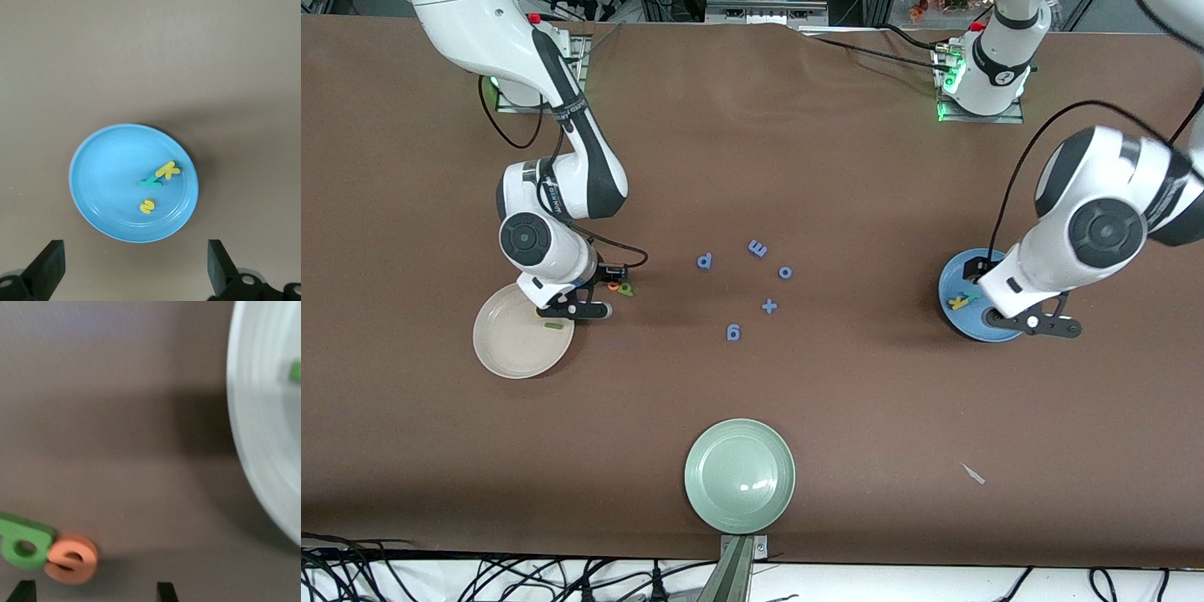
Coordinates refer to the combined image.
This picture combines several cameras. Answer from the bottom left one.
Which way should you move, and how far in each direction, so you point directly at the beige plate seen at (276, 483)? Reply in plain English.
It needs 3.1 inches right and 2.3 inches up.
